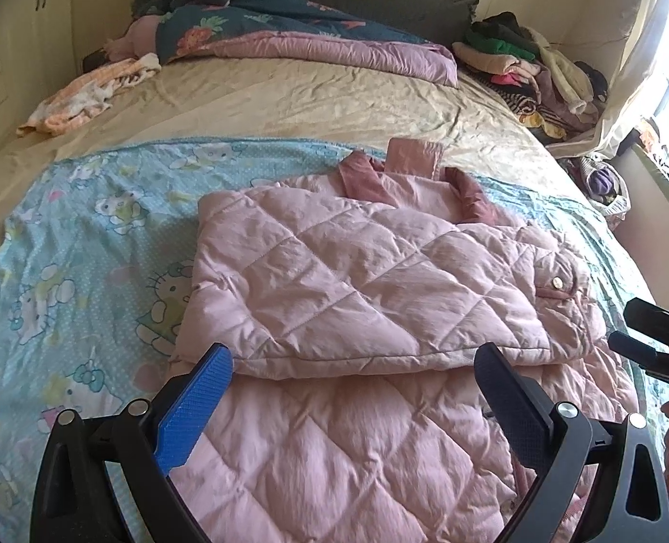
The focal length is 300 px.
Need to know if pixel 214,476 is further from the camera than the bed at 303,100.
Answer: no
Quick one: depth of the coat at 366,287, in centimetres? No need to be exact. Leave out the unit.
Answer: 23
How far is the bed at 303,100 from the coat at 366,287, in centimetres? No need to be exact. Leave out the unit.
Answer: 57
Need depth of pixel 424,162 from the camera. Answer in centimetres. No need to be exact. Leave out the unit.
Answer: 41
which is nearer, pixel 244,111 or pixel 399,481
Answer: pixel 399,481
